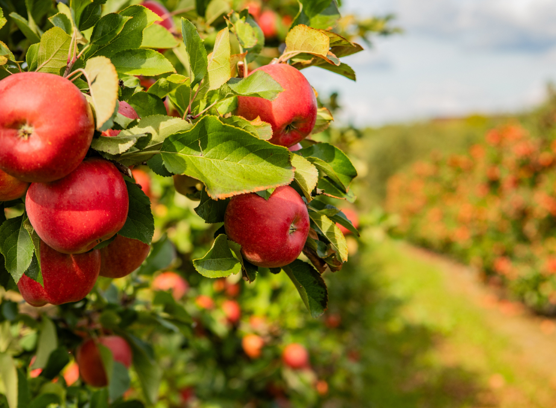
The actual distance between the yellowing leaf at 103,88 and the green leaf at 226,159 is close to 10 cm.
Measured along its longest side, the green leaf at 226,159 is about 10 cm.
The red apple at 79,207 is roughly 8 cm across.
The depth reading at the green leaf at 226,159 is 47 cm.
